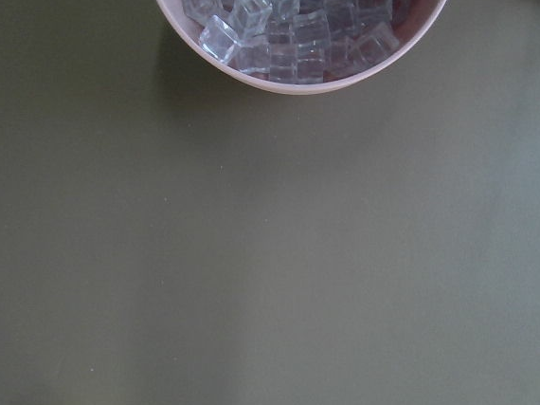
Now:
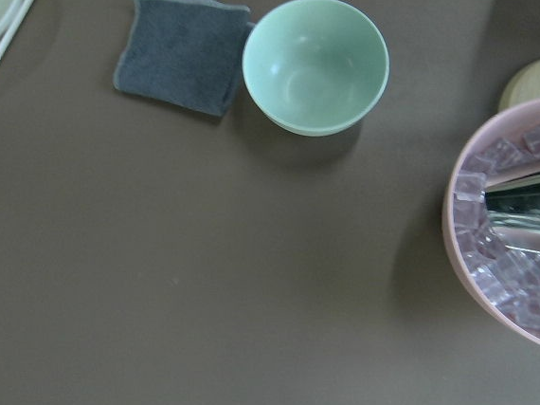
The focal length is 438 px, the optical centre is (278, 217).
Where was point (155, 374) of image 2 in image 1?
out of view
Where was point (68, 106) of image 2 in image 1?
out of view
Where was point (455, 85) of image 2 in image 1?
out of view
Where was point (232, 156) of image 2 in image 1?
out of view
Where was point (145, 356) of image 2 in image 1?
out of view
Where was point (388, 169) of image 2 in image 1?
out of view
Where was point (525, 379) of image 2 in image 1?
[351, 161]
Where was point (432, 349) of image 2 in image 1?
[247, 146]
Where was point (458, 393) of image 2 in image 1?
[279, 187]
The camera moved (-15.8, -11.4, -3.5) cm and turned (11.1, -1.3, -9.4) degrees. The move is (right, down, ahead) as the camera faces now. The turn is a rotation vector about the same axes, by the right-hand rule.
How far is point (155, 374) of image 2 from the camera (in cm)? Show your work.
Match in image 1: out of view, so can't triangulate
Estimated depth ≈ 41.3 cm
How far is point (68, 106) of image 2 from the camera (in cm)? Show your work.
Match in image 1: out of view, so can't triangulate
Estimated depth ≈ 46.4 cm
